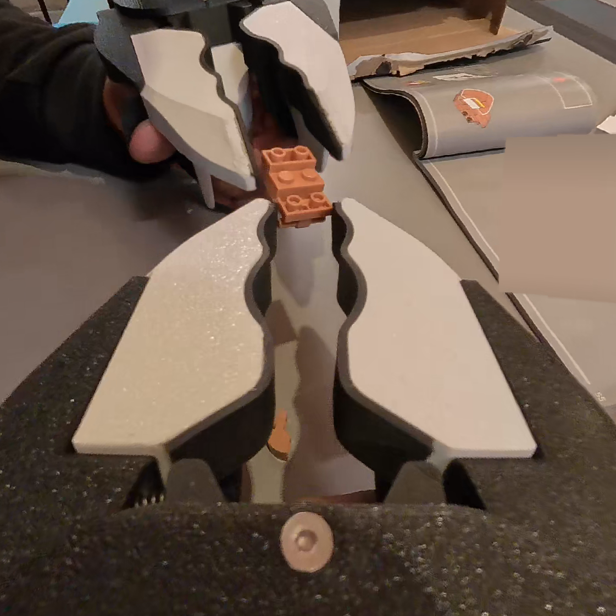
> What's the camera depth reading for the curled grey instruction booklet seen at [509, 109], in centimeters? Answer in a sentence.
It's 28.1 centimeters away.
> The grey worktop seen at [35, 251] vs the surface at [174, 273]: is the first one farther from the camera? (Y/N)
Y
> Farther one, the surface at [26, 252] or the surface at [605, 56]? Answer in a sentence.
The surface at [605, 56] sits farther back.
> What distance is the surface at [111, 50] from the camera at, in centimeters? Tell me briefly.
Roughly 15.6 centimeters.
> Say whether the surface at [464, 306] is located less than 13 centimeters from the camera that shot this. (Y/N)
Y
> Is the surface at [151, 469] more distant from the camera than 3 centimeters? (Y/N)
Y
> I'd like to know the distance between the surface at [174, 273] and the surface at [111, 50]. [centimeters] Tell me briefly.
Roughly 12.0 centimeters in a straight line.
